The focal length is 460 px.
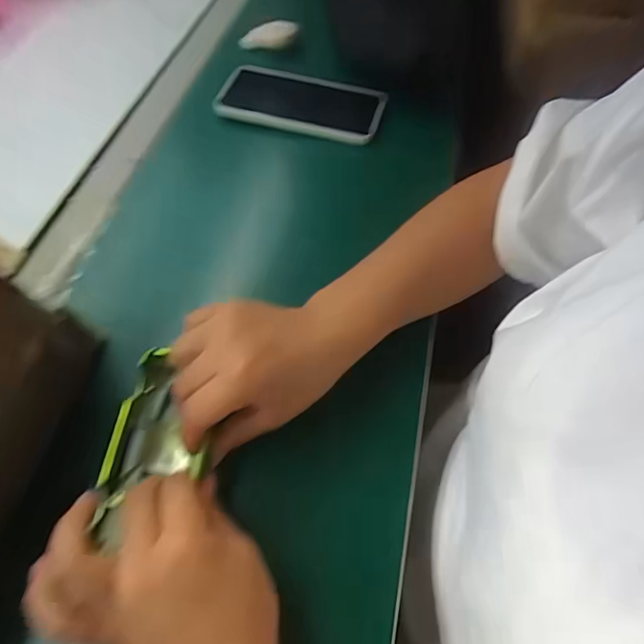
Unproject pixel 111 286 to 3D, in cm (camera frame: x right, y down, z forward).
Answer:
(-27.7, -4.7, 61.2)

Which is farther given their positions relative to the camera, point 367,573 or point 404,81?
point 404,81

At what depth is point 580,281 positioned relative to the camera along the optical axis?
23.7 centimetres

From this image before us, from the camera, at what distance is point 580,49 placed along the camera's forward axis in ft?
2.060

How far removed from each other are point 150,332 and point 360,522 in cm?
46.9

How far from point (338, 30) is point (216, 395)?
0.642m

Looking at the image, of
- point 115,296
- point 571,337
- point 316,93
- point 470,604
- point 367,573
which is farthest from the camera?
point 115,296

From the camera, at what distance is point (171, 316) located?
667mm

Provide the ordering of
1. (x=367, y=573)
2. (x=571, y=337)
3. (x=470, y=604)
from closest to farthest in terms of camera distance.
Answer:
(x=571, y=337)
(x=470, y=604)
(x=367, y=573)

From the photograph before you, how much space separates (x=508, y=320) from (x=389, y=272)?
8.8cm

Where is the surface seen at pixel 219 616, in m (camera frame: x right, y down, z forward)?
(-0.048, 0.137, 0.216)

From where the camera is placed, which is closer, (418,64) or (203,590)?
(203,590)

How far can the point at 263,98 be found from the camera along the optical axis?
54.6 centimetres

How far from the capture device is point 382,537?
1.007 feet

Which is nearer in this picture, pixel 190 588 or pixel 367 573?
pixel 190 588

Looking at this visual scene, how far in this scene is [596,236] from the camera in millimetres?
244

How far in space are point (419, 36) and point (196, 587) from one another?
82.7 centimetres

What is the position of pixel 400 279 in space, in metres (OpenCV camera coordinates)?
(0.058, -0.031, 0.338)

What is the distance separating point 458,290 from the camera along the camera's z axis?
0.355 metres

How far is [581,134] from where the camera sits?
28.4cm

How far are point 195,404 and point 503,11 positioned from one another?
959mm

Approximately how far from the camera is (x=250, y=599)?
0.227 metres

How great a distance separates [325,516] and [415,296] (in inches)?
6.60
